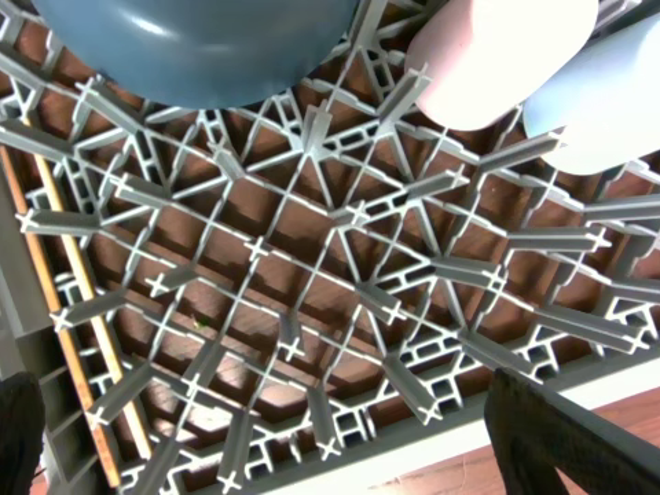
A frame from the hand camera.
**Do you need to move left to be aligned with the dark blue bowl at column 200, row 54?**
yes

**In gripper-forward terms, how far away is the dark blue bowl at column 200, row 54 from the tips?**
Roughly 17.0 centimetres ahead of the tips.

